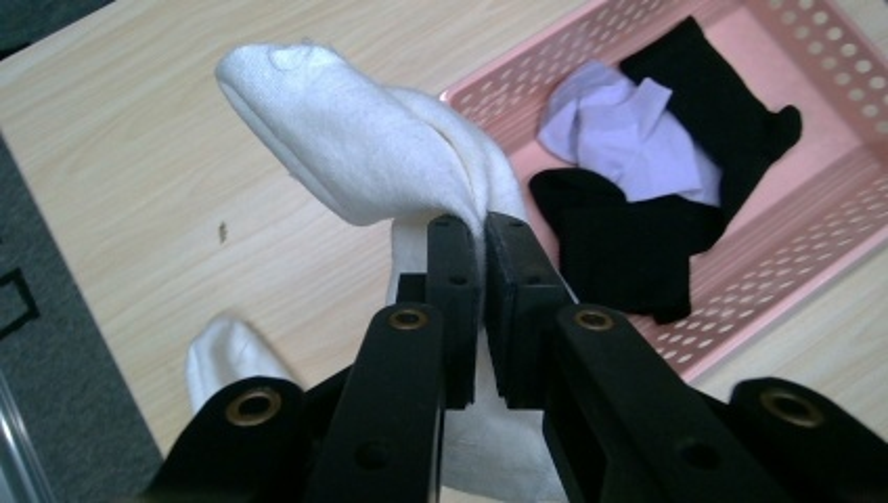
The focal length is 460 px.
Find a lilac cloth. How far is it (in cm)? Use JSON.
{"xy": [612, 130], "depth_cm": 33.2}
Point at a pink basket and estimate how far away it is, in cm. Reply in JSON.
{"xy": [809, 225], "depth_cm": 32.5}
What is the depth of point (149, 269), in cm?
33.6
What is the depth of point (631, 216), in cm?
31.8
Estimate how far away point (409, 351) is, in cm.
6.8
